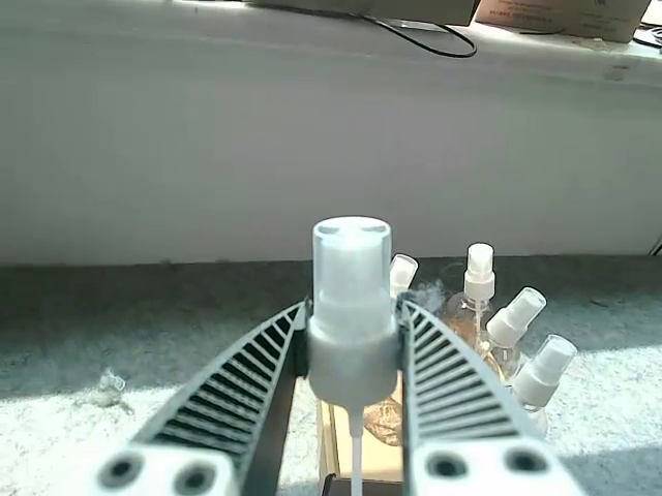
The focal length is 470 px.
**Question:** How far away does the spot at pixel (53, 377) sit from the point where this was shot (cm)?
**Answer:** 38 cm

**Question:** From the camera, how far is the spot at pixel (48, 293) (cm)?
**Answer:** 46 cm

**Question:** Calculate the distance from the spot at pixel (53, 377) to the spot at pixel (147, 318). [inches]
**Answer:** 4 in

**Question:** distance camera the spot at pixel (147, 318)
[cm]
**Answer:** 45 cm

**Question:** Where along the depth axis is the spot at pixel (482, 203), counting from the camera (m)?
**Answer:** 0.56 m

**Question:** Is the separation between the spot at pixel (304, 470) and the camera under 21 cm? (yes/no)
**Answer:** no

